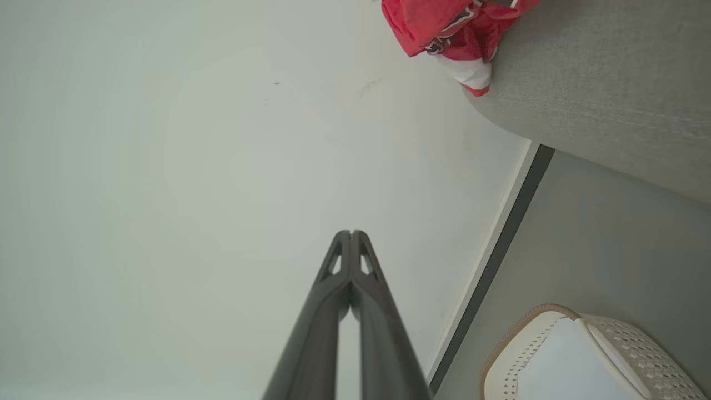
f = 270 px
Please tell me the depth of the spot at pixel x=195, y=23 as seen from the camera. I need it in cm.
I'd say 43.2 cm.

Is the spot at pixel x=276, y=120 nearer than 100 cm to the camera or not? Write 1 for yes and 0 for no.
1

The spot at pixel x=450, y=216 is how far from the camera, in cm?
Around 63.0 cm.

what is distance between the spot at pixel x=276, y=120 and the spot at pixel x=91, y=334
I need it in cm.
roughly 78.4 cm

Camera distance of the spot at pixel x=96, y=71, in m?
Somewhere near 0.448 m.

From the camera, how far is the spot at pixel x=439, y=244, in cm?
I'd say 66.3 cm.

